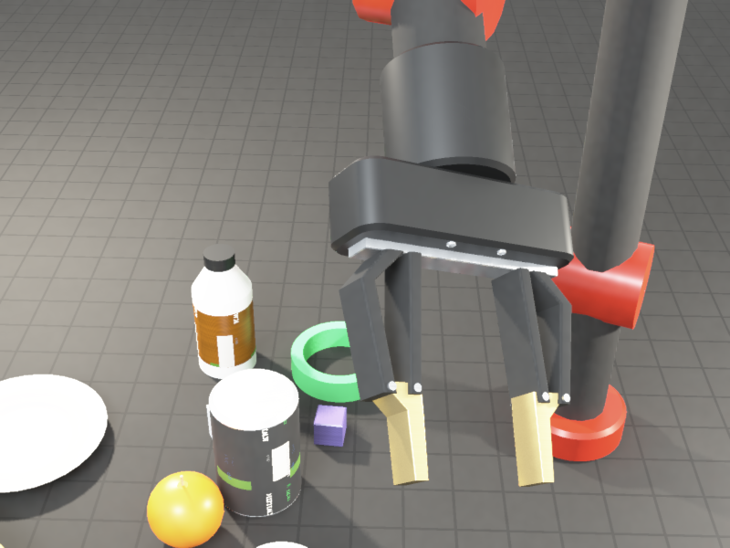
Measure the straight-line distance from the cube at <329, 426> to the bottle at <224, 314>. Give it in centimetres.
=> 15.1 centimeters
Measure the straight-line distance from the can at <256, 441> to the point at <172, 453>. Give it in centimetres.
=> 15.1 centimeters
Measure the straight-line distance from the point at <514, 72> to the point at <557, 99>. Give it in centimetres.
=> 11.7 centimeters
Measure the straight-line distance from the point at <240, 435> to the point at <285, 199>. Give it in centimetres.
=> 55.0 centimeters
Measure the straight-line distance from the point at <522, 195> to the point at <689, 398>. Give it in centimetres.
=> 51.5 centimeters
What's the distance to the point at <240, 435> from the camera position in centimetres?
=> 79.2 centimeters
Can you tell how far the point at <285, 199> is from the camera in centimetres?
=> 129.3 centimeters
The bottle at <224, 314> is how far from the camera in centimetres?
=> 95.2 centimeters
